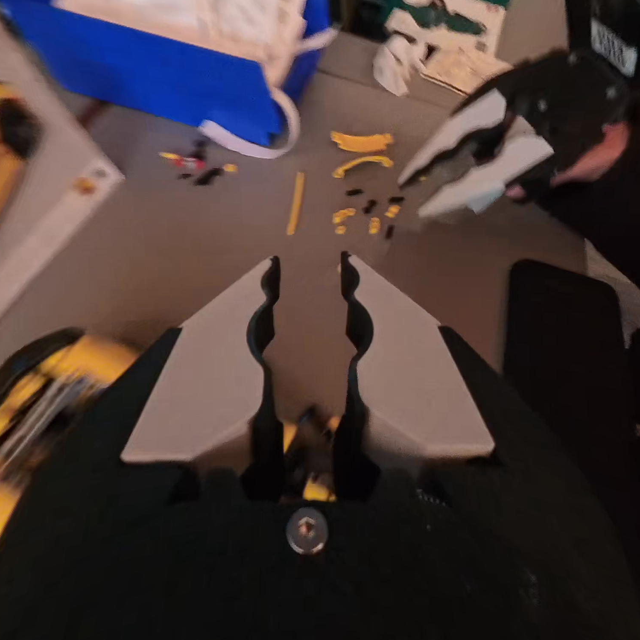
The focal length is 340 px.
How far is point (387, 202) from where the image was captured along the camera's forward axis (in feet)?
1.23

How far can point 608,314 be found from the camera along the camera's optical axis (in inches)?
12.58

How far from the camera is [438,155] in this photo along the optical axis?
27.2 cm

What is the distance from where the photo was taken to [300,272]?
1.080ft

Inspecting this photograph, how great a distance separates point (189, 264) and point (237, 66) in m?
0.19

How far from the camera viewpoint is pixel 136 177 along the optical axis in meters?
0.35

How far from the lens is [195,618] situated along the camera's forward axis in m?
0.04

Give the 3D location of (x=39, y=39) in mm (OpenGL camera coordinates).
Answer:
(-296, 298, -332)

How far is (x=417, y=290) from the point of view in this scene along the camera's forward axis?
33.3 centimetres

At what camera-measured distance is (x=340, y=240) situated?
1.142 feet

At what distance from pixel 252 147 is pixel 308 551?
414 millimetres

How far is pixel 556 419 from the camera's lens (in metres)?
0.28

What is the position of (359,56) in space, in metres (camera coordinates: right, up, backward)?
(0.060, 0.397, -0.481)

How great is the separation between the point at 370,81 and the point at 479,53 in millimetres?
200

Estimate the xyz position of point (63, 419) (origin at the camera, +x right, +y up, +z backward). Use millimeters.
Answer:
(-172, -64, -235)

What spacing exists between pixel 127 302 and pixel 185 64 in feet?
0.78

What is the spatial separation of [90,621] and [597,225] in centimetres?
40.2

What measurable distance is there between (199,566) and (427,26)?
0.74 meters
